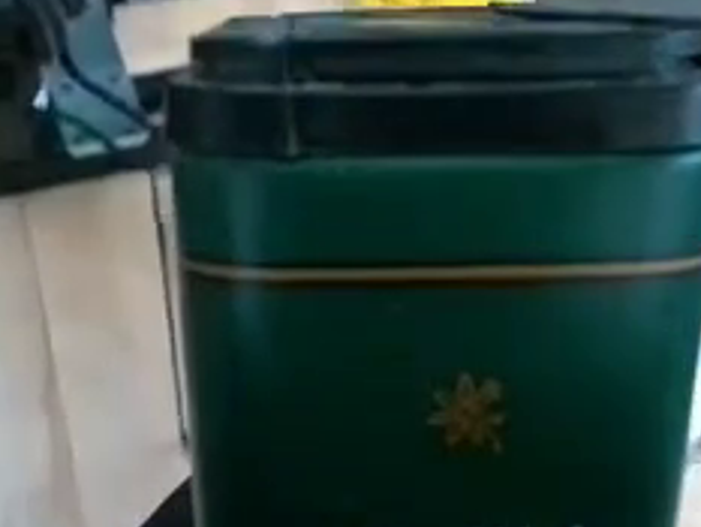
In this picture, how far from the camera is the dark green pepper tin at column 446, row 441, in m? Roughly 0.059 m.
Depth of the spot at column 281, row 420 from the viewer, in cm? Looks like 5.9 cm.
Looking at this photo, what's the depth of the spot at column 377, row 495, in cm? About 6.0 cm.
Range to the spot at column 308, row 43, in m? That's 0.059 m.
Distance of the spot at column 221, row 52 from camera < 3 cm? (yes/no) no
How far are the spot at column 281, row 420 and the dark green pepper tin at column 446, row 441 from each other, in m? I get 0.010 m.
